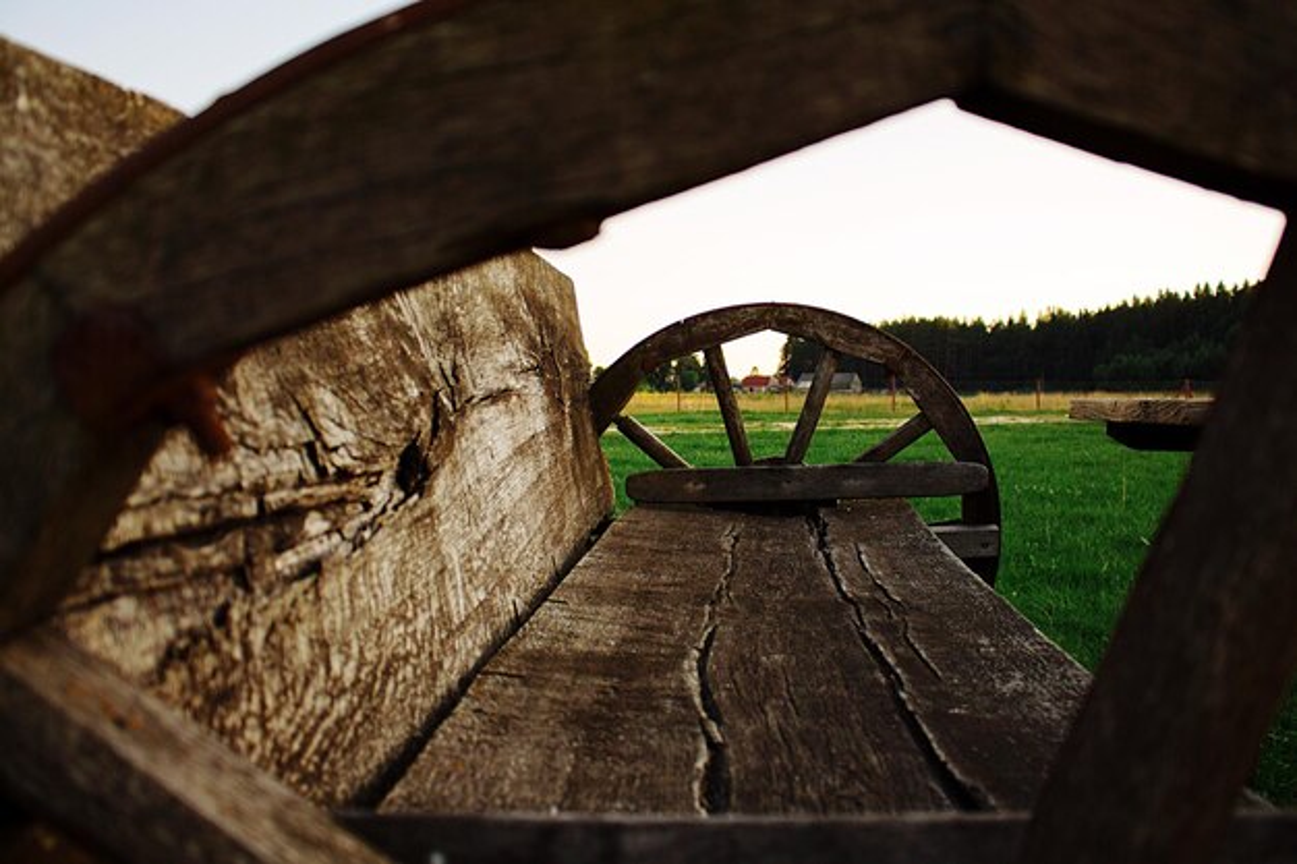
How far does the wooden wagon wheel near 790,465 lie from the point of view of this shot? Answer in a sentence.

The depth at the wooden wagon wheel near 790,465 is 215 cm.

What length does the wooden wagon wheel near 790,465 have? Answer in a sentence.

The maximum extent of the wooden wagon wheel near 790,465 is roughly 68 cm.

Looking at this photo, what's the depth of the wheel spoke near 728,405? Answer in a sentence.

In camera coordinates, the wheel spoke near 728,405 has a depth of 224 cm.

